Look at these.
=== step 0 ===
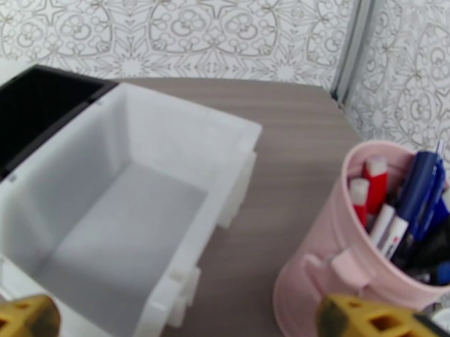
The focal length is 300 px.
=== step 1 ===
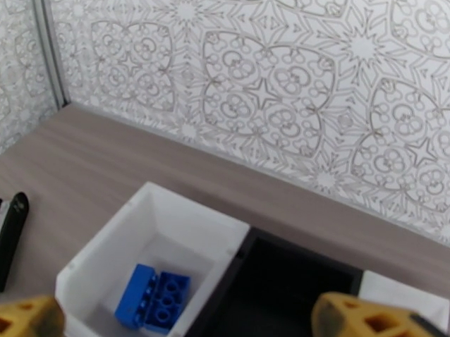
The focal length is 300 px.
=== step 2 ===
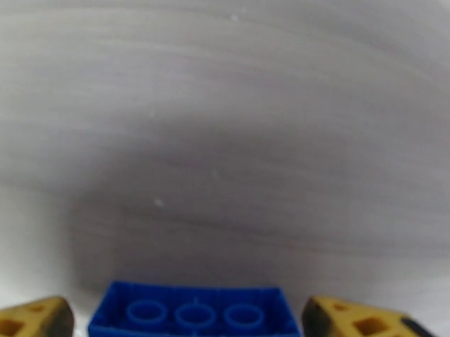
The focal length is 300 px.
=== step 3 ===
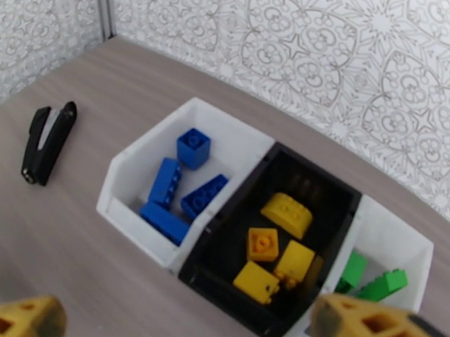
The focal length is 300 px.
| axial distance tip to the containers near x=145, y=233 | 18 cm |
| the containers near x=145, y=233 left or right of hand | left |
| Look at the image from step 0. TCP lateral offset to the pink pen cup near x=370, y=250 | right 7 cm |
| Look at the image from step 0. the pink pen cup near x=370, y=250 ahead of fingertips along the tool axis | 1 cm |
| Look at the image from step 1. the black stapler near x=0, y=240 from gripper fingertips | 34 cm |
